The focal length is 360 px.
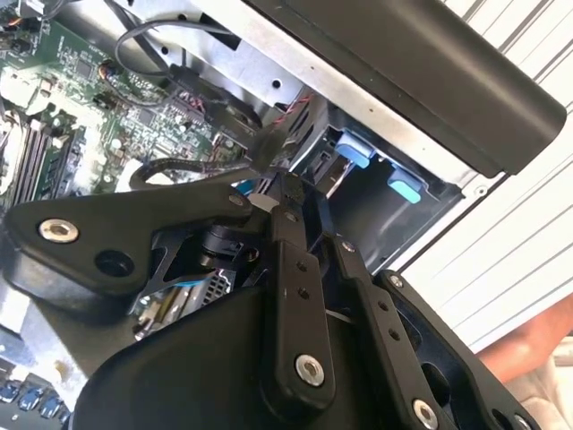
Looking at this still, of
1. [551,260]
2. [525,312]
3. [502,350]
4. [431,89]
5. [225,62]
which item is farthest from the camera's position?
[502,350]

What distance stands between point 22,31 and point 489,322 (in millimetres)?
547

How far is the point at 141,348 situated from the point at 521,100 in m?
0.154

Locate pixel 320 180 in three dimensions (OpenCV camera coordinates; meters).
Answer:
(0.018, -0.017, 0.178)

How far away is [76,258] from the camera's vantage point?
2.60 inches

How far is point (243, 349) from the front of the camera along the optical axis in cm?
7.1

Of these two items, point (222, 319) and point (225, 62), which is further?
point (225, 62)

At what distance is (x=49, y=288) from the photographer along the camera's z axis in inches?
2.54

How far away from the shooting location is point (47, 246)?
65mm

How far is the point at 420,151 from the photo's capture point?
0.482 ft

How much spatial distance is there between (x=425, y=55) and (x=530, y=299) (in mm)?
387

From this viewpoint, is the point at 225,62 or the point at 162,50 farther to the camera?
the point at 162,50

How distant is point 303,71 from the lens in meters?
0.134

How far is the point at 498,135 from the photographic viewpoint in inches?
5.50

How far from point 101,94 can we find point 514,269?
44.0 cm

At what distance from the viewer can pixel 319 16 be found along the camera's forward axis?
123 millimetres

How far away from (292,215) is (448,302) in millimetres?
353

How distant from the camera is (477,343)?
0.443m

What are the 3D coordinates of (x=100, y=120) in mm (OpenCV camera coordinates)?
(-162, -82, 308)

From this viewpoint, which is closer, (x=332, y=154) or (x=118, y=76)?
(x=332, y=154)

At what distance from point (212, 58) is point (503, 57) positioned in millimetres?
144

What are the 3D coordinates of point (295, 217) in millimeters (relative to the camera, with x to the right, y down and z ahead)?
(4, 1, 125)

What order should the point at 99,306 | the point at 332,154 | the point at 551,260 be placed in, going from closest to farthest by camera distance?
the point at 99,306 → the point at 332,154 → the point at 551,260
